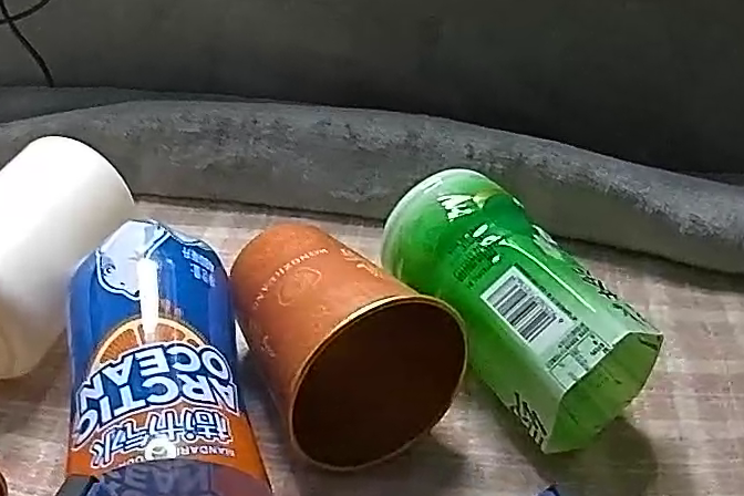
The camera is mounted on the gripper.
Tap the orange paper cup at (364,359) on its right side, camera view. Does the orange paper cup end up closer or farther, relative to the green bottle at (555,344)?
farther
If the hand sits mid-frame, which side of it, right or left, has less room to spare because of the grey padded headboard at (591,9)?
right
